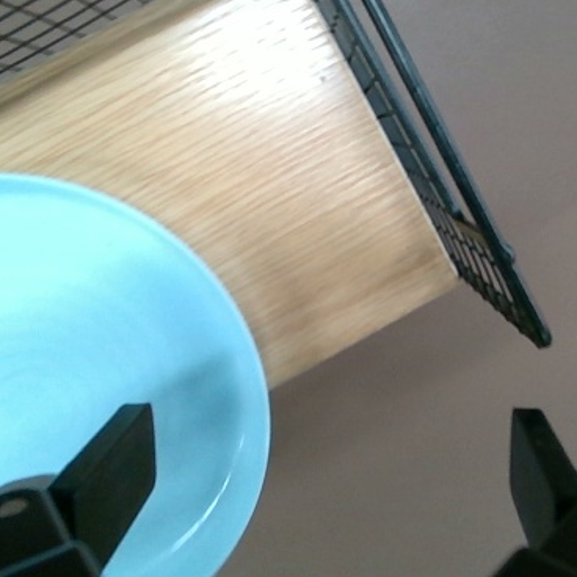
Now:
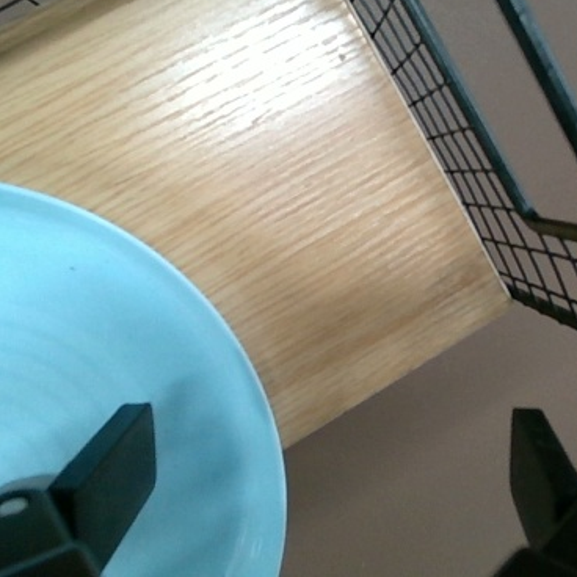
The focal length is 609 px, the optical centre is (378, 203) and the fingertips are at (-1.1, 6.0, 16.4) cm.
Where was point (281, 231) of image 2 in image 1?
[273, 217]
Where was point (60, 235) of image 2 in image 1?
[100, 219]
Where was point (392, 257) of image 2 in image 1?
[361, 241]
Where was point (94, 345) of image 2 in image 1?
[127, 304]
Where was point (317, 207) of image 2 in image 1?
[301, 200]
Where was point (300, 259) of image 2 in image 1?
[287, 240]
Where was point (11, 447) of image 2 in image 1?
[65, 378]
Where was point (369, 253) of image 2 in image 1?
[342, 237]
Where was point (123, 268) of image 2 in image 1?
[148, 245]
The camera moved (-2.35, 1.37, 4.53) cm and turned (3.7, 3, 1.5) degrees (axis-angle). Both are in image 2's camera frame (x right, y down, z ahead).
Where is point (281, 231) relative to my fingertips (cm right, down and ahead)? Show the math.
In image 1: (273, 217)
Lens distortion: small
With the camera's turn undone = (273, 217) rotated by (-3.7, -3, -1.5) degrees = (240, 260)
Disparity in x = 240 - 281 = -41 px
Pixels from centre = 240 - 378 = -138 px
Depth = (focal length * move right - pixels from centre * move ahead) / disparity = (609 * (-2.35) - (-138) * 4.53) / (-41) = (-1431.15 - (-625.14)) / (-41) = -806.01 / (-41) = 19.7 cm
Right of the camera = (x - centre x) * depth / focal length = (281 - 378) * 19.7 / 609 = -3.1 cm
Down from the camera = (y - centre y) * depth / focal length = (231 - 203) * 19.7 / 609 = 0.9 cm
From the fingertips = (right, down, depth) - fingertips = (-3.1, 0.9, 19.7) - (-1.1, 6.0, 16.4) = (-2.0, -5.1, 3.3) cm
If I closed now, would that point be between the fingertips? no
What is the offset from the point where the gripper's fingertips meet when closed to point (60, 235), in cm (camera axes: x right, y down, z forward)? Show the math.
In image 1: (100, 219)
Lens distortion: small
With the camera's turn undone = (100, 219) rotated by (-3.7, -3, -1.5) degrees = (60, 267)
Disparity in y = 267 - 235 = 32 px
Pixels from centre = 267 - 203 = 64 px
Depth = (focal length * move down - pixels from centre * move ahead) / disparity = (609 * 1.37 - 64 * 4.53) / 32 = (834.33 - 289.92) / 32 = 544.41 / 32 = 17.0 cm
Right of the camera = (x - centre x) * depth / focal length = (60 - 378) * 17.0 / 609 = -8.9 cm
Down from the camera = (y - centre y) * depth / focal length = (235 - 203) * 17.0 / 609 = 0.9 cm
From the fingertips = (right, down, depth) - fingertips = (-8.9, 0.9, 17.0) - (-1.1, 6.0, 16.4) = (-7.8, -5.1, 0.6) cm
If I closed now, would that point be between the fingertips? no
